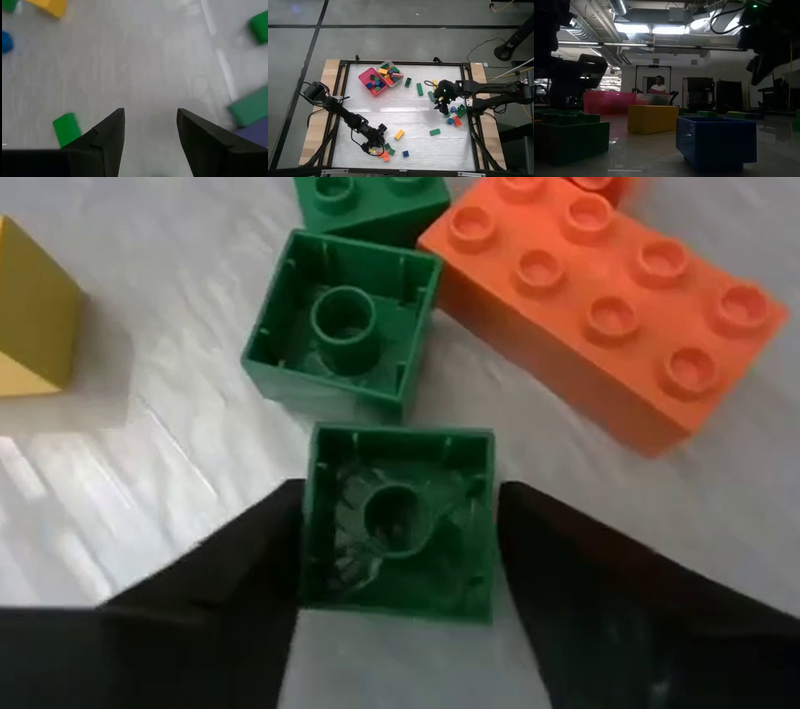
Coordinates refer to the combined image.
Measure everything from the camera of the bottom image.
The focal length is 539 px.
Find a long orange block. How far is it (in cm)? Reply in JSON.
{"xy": [600, 287], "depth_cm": 10.0}
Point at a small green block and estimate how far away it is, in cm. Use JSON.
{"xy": [395, 524], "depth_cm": 9.7}
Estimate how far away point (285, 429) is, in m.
0.123
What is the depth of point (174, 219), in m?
0.146
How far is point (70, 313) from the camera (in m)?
0.132
